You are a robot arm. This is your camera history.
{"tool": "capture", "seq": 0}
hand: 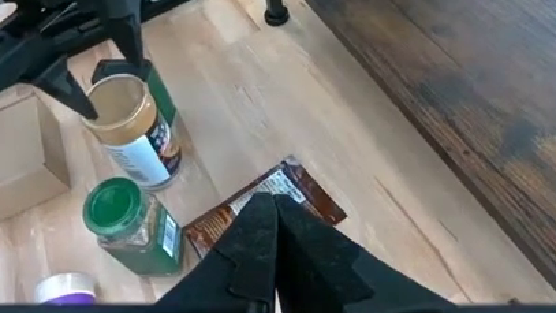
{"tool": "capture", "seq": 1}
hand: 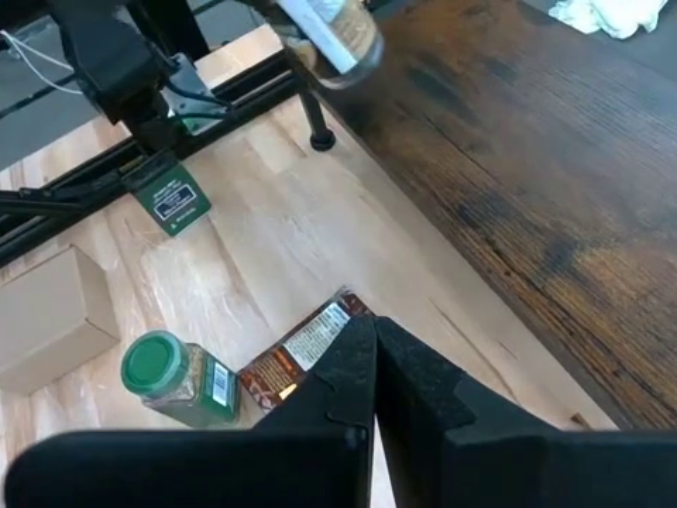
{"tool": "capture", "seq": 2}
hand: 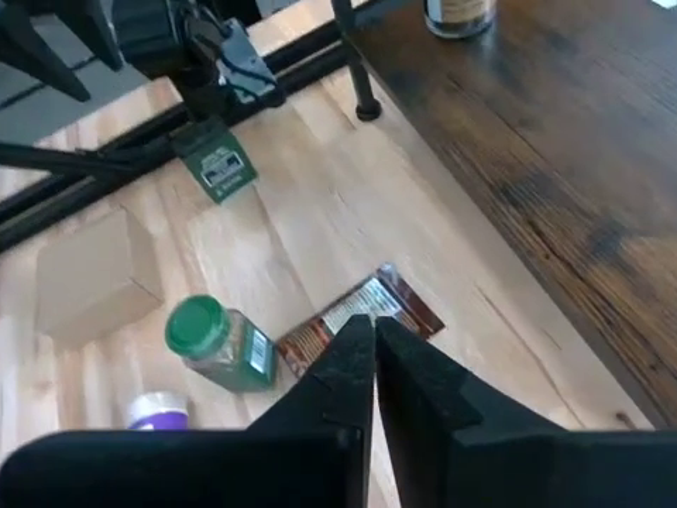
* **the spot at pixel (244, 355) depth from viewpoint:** 34 centimeters
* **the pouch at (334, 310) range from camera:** 41 centimeters
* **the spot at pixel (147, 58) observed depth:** 46 centimeters
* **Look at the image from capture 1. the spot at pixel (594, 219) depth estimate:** 28 centimeters
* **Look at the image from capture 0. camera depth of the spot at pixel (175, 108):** 48 centimeters
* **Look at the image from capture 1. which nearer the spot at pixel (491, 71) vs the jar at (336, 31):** the jar at (336, 31)
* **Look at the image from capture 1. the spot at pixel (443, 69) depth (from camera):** 39 centimeters
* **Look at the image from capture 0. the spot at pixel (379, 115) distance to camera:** 44 centimeters
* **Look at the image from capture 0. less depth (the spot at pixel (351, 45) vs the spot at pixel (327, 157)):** the spot at pixel (351, 45)
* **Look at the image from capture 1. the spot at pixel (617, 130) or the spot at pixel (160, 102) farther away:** the spot at pixel (160, 102)
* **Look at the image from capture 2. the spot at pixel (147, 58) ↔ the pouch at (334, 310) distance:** 32 centimeters
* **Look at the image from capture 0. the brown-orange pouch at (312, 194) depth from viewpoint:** 41 centimeters
